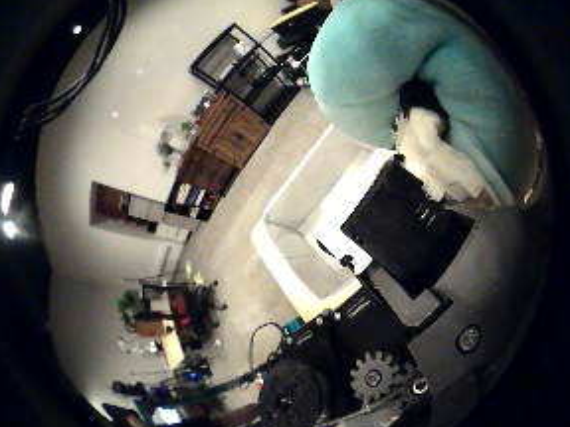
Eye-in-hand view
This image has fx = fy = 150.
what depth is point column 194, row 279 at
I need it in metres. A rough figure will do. roughly 2.4 m
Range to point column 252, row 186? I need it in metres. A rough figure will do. roughly 2.0 m
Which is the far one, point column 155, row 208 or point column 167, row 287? point column 155, row 208
